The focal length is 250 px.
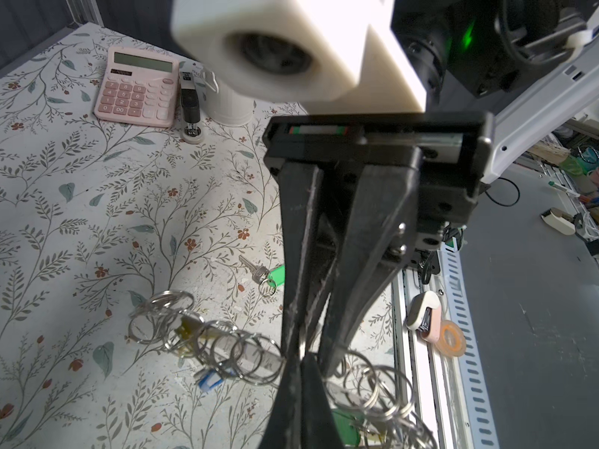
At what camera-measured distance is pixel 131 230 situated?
1.145 ft

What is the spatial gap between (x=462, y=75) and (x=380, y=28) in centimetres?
14.5

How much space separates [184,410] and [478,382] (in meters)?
0.396

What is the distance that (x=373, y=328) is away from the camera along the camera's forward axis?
0.367 meters

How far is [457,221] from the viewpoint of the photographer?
12.1cm

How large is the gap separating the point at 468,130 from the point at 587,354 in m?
0.605

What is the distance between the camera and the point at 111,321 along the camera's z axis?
0.958 ft

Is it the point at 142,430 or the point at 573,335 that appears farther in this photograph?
the point at 573,335

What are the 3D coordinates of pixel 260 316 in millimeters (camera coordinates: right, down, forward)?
(-51, 115, 336)

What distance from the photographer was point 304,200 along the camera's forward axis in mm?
111

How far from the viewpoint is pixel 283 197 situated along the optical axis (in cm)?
11.7

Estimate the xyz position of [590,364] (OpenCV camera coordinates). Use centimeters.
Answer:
(49.5, 22.3, 42.7)

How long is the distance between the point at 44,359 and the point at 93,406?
0.071 m

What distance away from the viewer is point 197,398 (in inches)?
10.89

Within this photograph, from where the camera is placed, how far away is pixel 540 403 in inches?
14.63

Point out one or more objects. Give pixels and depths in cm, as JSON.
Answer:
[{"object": "stapler", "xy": [189, 105], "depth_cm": 41.0}]

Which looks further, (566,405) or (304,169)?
(566,405)

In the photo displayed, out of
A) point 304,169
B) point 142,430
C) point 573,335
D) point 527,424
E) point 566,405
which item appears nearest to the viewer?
point 304,169
